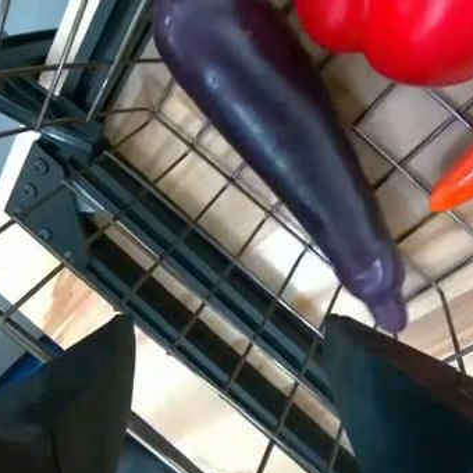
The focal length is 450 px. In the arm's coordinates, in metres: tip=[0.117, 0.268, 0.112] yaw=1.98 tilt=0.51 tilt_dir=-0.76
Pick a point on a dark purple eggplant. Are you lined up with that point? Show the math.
Dark purple eggplant: at (234, 54)
Going straight down, the gripper lands at: (310, 213)
Offset right in the picture ~ -0.032 m
Offset up in the picture ~ 0.053 m
Picture right, in the arm's axes = (cos(yaw), sin(yaw)) = (cos(1.98), sin(1.98)) = (-0.398, 0.917)
Picture up, in the arm's axes = (-sin(yaw), cos(yaw)) = (-0.917, -0.398)
Move = offset right * picture right + offset up * picture up = -0.032 * (-0.398, 0.917) + 0.053 * (-0.917, -0.398) = (-0.036, -0.050) m
Target = tip + move = (0.117, 0.268) + (-0.036, -0.050) = (0.081, 0.218) m
Length of the move = sqrt((-0.036)**2 + (-0.050)**2) = 0.062 m
Lined up (within 0.02 m)? 0.062 >= 0.02, so no
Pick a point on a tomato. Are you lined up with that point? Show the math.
Tomato: at (431, 42)
Going straight down, the gripper lands at: (310, 213)
Offset right in the picture ~ 0.028 m
Offset up in the picture ~ 0.062 m
Picture right, in the arm's axes = (cos(yaw), sin(yaw)) = (cos(1.98), sin(1.98)) = (-0.398, 0.917)
Picture up, in the arm's axes = (-sin(yaw), cos(yaw)) = (-0.917, -0.398)
Move = offset right * picture right + offset up * picture up = 0.028 * (-0.398, 0.917) + 0.062 * (-0.917, -0.398) = (-0.068, 0.001) m
Target = tip + move = (0.117, 0.268) + (-0.068, 0.001) = (0.049, 0.269) m
Length of the move = sqrt((-0.068)**2 + 0.001**2) = 0.068 m
Lined up (within 0.02 m)? 0.068 >= 0.02, so no
